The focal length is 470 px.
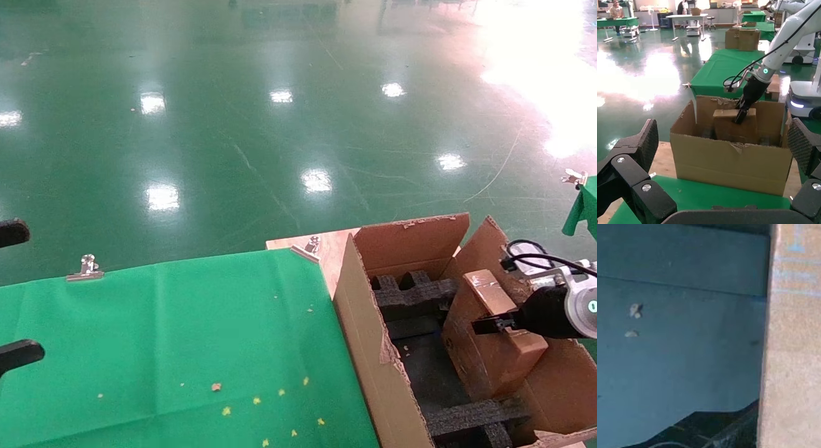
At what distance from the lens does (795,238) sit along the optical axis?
0.398 ft

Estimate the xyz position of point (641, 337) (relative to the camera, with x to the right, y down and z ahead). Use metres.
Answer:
(-0.043, 0.002, 0.336)

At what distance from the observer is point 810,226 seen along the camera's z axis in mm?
121

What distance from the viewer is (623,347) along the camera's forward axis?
0.337 metres

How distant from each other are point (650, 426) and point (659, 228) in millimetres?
132

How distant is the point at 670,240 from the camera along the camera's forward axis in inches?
12.68

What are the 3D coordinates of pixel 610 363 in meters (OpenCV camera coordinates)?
(-0.064, 0.019, 0.338)

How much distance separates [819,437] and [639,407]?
236 millimetres

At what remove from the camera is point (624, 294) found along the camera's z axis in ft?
1.105

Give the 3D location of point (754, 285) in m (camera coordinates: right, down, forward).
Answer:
(0.032, -0.034, 0.324)

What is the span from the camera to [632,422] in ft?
1.107

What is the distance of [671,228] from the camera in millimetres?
321

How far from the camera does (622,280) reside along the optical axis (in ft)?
1.105

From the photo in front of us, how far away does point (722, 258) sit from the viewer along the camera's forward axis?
323 millimetres

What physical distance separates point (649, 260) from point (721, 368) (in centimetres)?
8.5

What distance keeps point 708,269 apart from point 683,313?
0.034m
